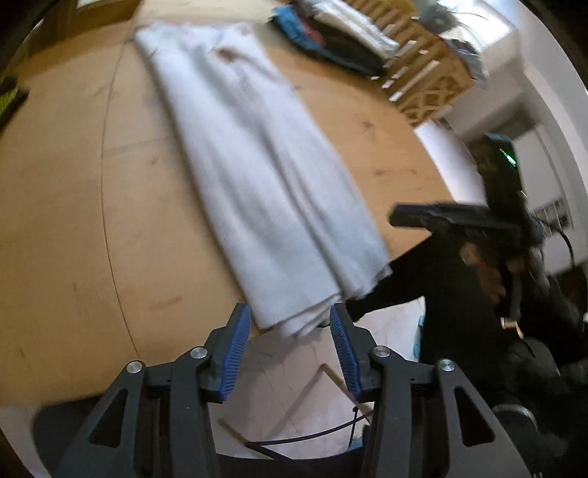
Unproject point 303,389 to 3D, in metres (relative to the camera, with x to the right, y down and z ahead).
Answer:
(0.050, 0.560, 0.792)

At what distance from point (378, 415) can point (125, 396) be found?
75mm

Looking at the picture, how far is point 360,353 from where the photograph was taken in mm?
72

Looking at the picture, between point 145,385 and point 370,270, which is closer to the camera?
point 145,385

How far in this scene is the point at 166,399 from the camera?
2.14 inches

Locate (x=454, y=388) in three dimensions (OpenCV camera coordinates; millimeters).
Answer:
(52, 43, 47)

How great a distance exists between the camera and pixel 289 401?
2.484ft

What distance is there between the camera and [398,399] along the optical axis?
48 mm

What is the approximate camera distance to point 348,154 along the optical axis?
0.313 metres

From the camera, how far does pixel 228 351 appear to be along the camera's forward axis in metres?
0.076

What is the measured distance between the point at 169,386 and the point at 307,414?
968 millimetres

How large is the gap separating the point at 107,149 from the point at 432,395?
0.965ft

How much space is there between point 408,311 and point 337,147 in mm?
1148

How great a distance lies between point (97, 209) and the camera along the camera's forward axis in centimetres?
14.1

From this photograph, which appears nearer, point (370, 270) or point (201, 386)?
point (201, 386)

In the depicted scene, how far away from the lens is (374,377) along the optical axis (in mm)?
62

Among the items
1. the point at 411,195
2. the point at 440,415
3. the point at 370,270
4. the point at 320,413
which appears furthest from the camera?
the point at 320,413

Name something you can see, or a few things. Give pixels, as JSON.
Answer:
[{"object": "round wooden table", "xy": [74, 220]}, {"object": "wooden rack", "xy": [422, 74]}]
